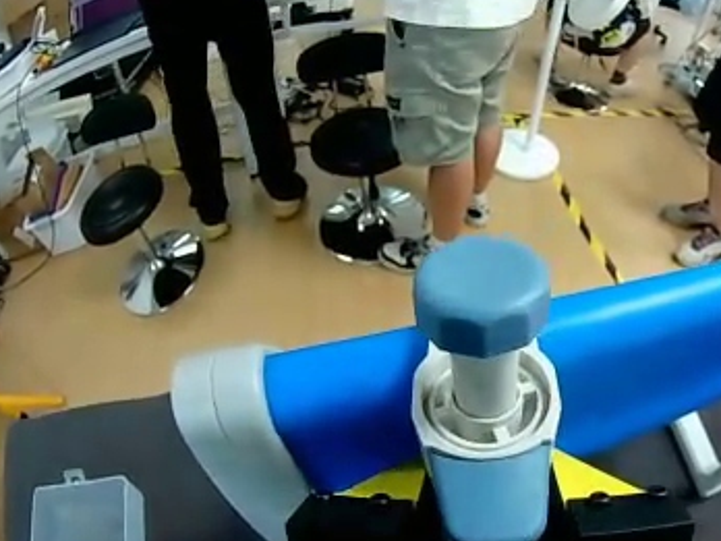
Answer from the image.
Give me the depth of point (187, 305). Tell me briefly.
Answer: Looks like 145 centimetres.
Give me the depth of point (313, 191). Tell me briefly.
Answer: Looks like 170 centimetres.
Give me the depth of point (643, 218). Tell me briefly.
Answer: Looks like 145 centimetres.
Give me the depth of point (156, 535). Tell me briefly.
Answer: Looks like 30 centimetres.
Give me the depth of point (162, 380). Tell me briefly.
Answer: Looks like 129 centimetres.
